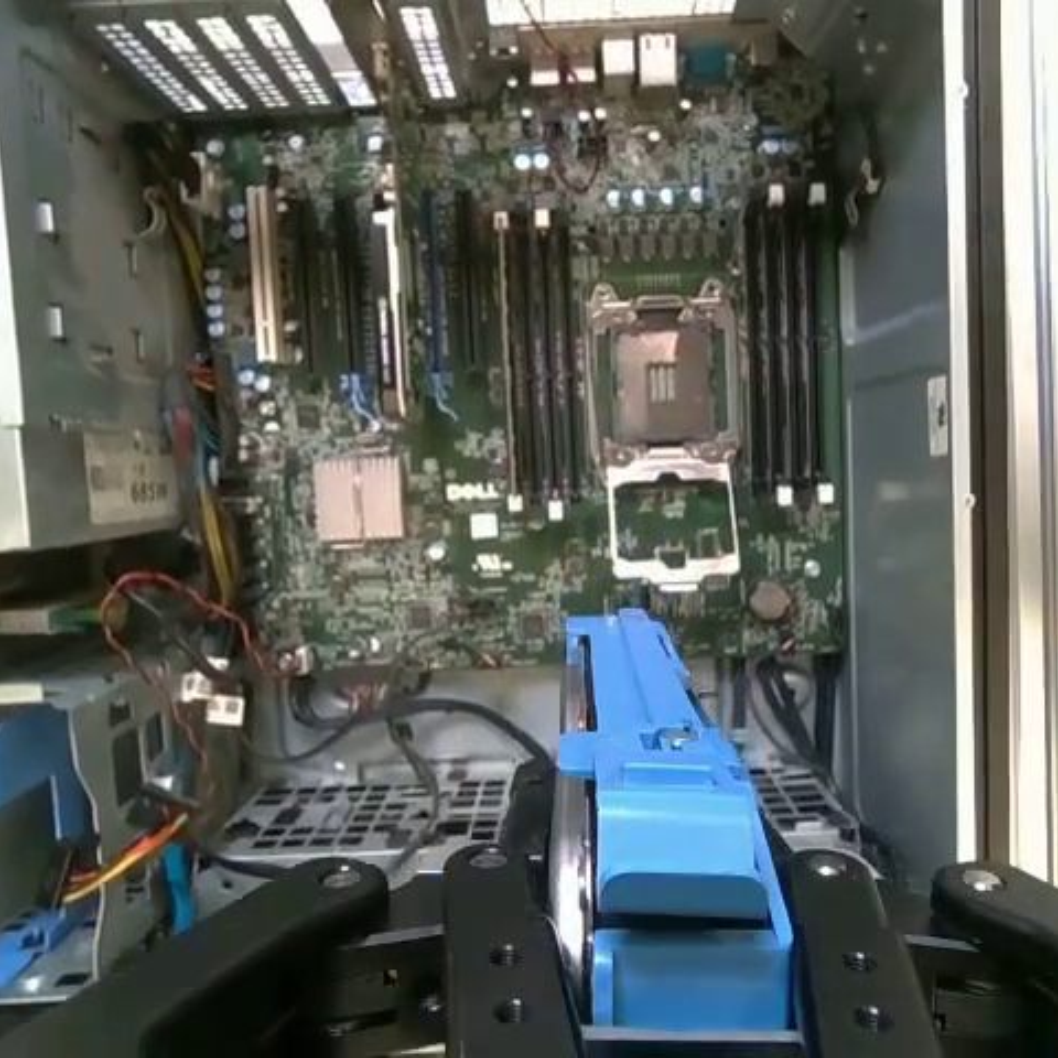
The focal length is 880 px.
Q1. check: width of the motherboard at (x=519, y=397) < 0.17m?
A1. no

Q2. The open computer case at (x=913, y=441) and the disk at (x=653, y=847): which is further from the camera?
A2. the open computer case

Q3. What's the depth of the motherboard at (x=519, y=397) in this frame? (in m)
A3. roughly 0.446m

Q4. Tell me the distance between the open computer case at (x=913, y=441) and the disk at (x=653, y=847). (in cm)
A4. roughly 30.6cm

